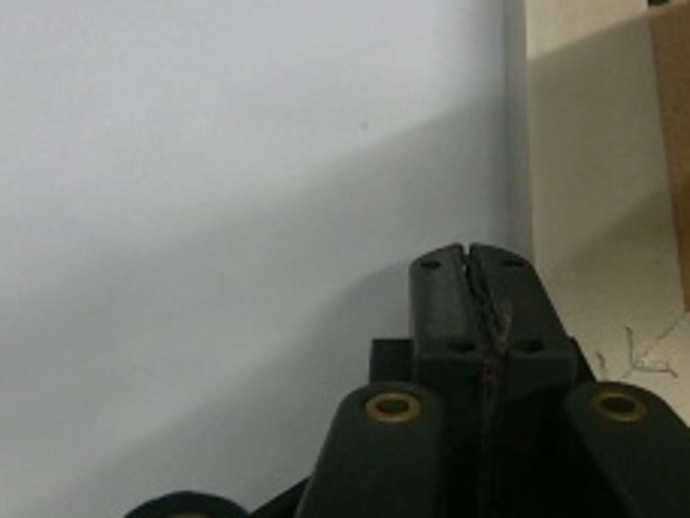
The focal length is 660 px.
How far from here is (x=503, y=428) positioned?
0.08 meters

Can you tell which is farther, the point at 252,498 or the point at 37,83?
the point at 37,83

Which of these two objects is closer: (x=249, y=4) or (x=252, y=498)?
(x=252, y=498)

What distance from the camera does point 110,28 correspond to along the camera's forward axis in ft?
0.60

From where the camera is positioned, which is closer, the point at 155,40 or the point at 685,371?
the point at 685,371

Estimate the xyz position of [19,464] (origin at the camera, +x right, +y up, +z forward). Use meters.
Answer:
(-0.069, -0.044, 0.145)

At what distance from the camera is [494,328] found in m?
0.08

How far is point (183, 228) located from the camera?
16.2 centimetres

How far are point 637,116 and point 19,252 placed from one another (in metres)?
0.15

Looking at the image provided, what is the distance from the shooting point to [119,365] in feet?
0.50

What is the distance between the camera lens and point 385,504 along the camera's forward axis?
2.30 inches

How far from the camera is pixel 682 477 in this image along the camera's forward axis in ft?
0.19

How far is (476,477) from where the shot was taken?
0.08 meters

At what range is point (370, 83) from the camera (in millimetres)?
173

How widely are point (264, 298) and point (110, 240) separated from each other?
0.132ft

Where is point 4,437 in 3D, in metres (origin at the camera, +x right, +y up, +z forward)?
(-0.073, -0.039, 0.147)

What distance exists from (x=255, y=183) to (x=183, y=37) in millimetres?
48

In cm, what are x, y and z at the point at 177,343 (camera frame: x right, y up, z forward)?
(-3.7, -1.9, 15.2)

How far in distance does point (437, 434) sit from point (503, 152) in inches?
4.34

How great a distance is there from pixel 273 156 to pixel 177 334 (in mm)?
49

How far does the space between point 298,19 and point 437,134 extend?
51mm
